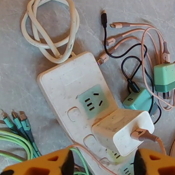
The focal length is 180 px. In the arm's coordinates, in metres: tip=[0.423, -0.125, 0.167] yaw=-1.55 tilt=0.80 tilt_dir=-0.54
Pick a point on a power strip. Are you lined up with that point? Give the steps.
Power strip: at (69, 81)
Going straight down, the gripper lands at: (46, 118)
Offset right in the picture ≈ 0.022 m
Offset up in the picture ≈ 0.050 m
Picture right, in the arm's axes = (cos(yaw), sin(yaw)) = (cos(-1.55), sin(-1.55)) = (0.021, -1.000)
Picture up, in the arm's axes = (-sin(yaw), cos(yaw)) = (1.000, 0.021)
Move = offset right * picture right + offset up * picture up = 0.022 * (0.021, -1.000) + 0.050 * (1.000, 0.021) = (0.050, -0.021) m
Target = tip + move = (0.423, -0.125) + (0.050, -0.021) = (0.473, -0.146) m
Distance to move = sqrt(0.050^2 + (-0.021)^2) = 0.054 m
Lined up (within 0.02 m)? 0.054 >= 0.02, so no
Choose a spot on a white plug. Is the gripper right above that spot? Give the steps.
White plug: at (122, 130)
Going straight down, the gripper lands at: (46, 118)
Offset right in the picture ≈ 0.061 m
Offset up in the picture ≈ -0.004 m
Picture right, in the arm's axes = (cos(yaw), sin(yaw)) = (cos(-1.55), sin(-1.55)) = (0.021, -1.000)
Picture up, in the arm's axes = (-sin(yaw), cos(yaw)) = (1.000, 0.021)
Move = offset right * picture right + offset up * picture up = 0.061 * (0.021, -1.000) + (-0.004) * (1.000, 0.021) = (-0.003, -0.061) m
Target = tip + move = (0.423, -0.125) + (-0.003, -0.061) = (0.420, -0.186) m
Distance to move = sqrt((-0.003)^2 + (-0.061)^2) = 0.061 m
Lined up (within 0.02 m)? 0.061 >= 0.02, so no
